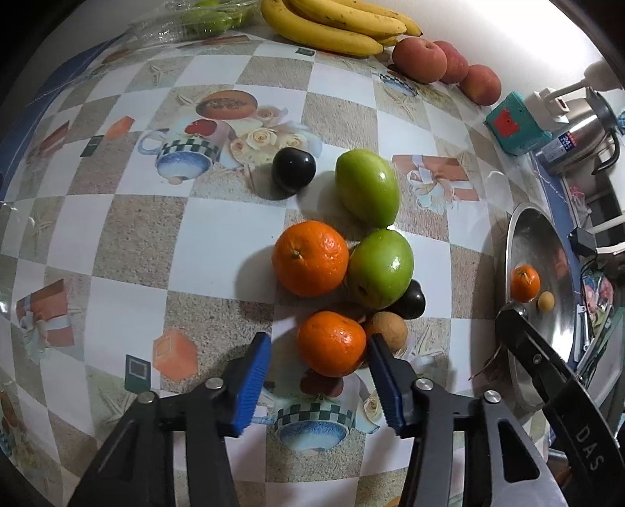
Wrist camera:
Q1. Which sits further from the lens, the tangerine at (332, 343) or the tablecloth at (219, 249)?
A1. Looks like the tablecloth.

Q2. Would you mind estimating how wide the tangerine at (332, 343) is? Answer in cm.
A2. It's about 4 cm across.

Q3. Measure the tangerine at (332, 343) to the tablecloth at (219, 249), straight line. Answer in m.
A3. About 0.09 m.

